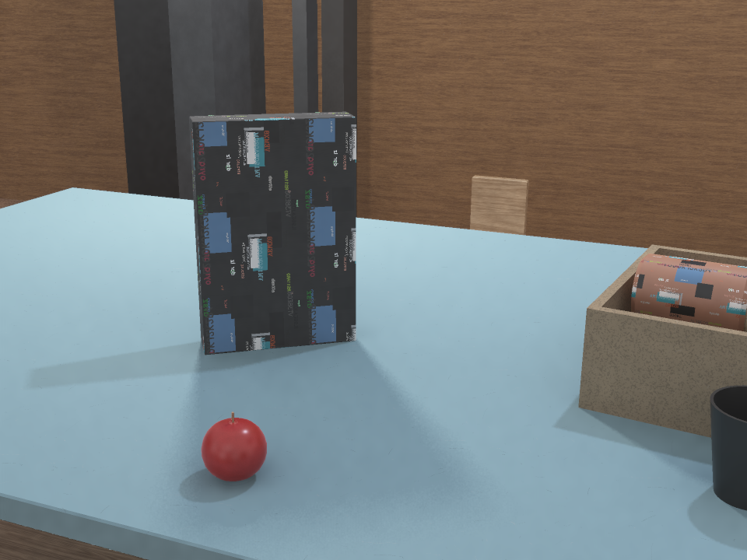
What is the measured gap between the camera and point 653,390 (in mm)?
993

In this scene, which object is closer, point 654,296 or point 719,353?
point 719,353

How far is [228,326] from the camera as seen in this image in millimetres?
1177

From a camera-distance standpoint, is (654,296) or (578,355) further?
(578,355)

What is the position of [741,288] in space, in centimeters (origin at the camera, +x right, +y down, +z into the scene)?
(40.8, 1.0, 101.7)

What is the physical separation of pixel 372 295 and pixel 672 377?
0.54 m

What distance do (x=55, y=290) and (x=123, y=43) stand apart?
1.76 m

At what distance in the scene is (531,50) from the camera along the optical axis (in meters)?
3.83

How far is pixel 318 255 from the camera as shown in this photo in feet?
3.87

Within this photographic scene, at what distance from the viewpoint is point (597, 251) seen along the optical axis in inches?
65.05

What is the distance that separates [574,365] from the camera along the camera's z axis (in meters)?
1.16

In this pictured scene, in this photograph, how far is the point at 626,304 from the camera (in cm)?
111.5

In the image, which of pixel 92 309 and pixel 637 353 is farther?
pixel 92 309

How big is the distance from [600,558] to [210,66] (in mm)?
1728

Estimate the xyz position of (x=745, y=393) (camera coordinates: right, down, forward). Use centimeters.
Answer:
(35.7, 10.9, 88.0)

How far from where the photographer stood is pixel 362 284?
1.46 metres

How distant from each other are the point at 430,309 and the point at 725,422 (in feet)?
1.91

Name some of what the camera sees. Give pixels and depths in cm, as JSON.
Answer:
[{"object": "box", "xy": [275, 229], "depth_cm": 115.4}]
